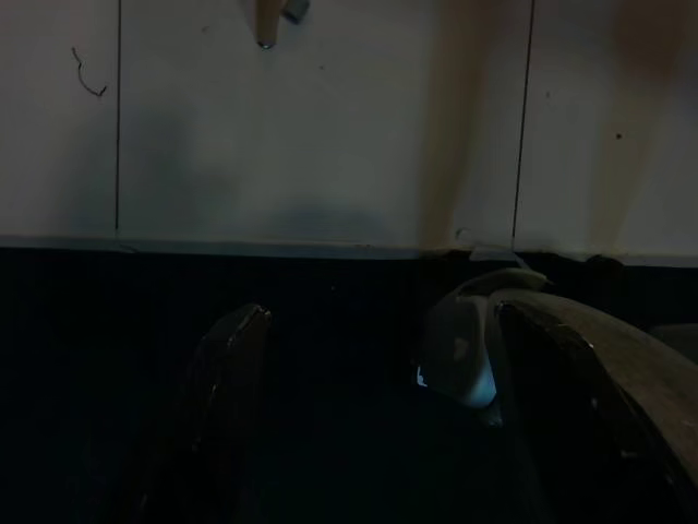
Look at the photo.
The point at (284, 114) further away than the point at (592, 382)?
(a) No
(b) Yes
b
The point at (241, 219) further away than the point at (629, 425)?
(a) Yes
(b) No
a
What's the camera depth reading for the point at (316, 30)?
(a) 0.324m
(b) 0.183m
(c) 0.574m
c
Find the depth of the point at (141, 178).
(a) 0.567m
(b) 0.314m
a
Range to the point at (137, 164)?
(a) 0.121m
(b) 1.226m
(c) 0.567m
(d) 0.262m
c
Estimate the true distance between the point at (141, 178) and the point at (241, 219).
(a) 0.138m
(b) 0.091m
a
